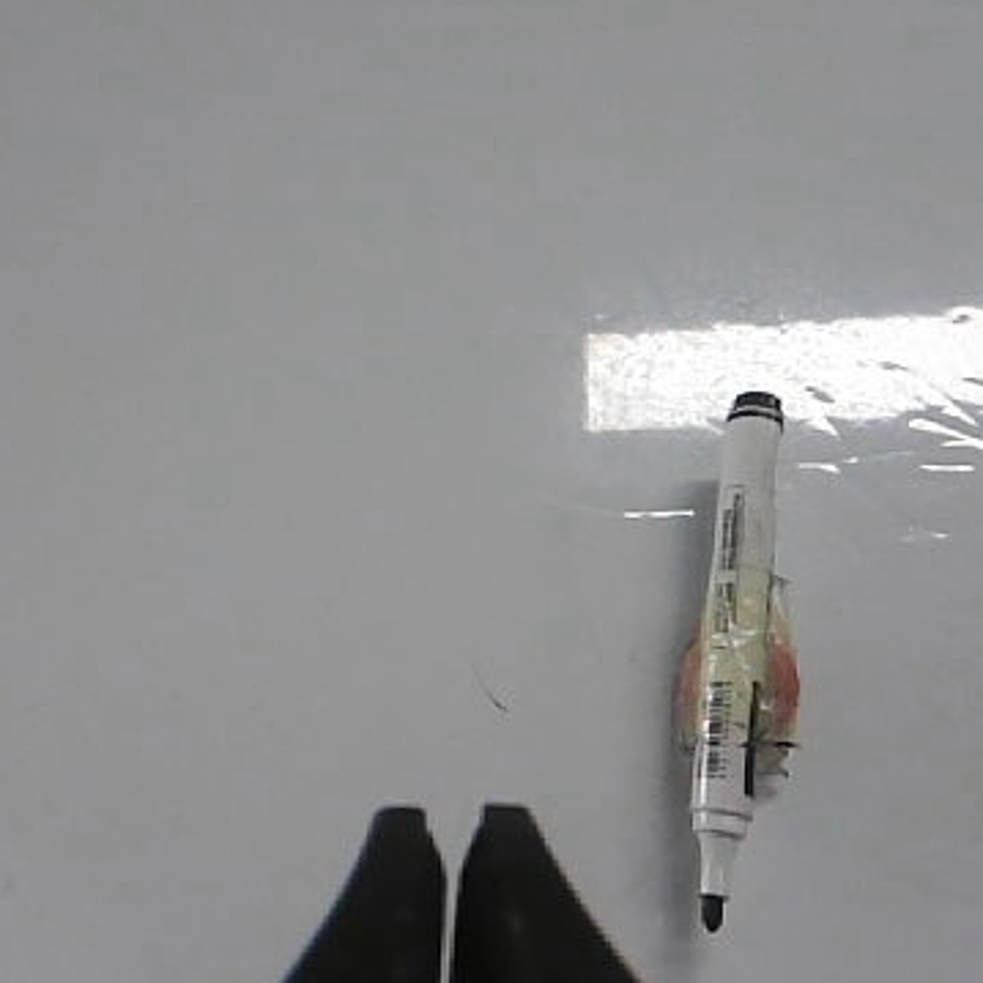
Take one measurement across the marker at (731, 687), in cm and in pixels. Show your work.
True span ≈ 13.8 cm
Endpoints: (717, 930), (749, 391)
Span in the image = √((749 − 717)² + (930 − 391)²) = 540 px
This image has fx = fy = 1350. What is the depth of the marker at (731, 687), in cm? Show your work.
Distance = focal length × true span ÷ span in the image = 1350 × 13.8 ÷ 540 = 34.5 cm
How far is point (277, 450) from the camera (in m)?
0.383
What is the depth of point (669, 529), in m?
0.371
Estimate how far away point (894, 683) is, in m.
0.352
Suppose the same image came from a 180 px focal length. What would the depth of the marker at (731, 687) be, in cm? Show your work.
Distance = focal length × true span ÷ span in the image = 180 × 13.8 ÷ 540 = 4.6 cm
